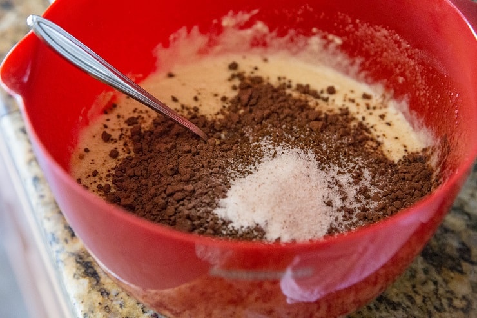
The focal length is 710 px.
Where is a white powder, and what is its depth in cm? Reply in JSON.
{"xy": [287, 197], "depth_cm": 31.9}
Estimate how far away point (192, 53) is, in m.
0.425
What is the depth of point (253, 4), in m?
0.415
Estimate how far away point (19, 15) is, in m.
0.464
